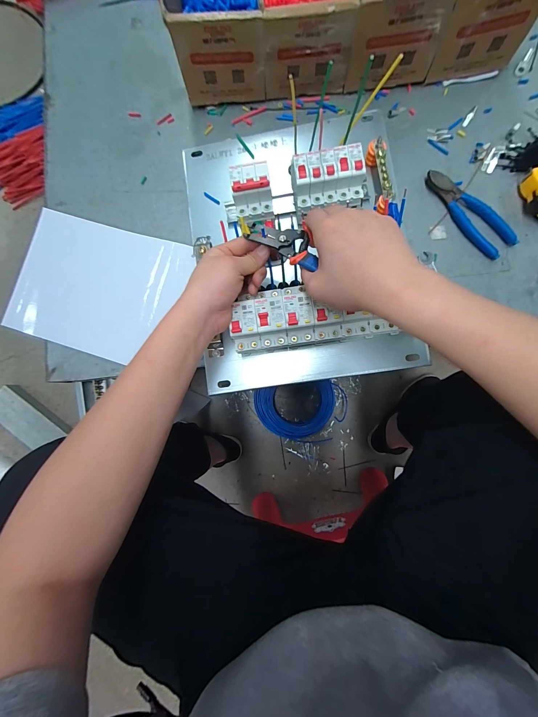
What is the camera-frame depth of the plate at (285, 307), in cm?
39.7
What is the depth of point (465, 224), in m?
0.414
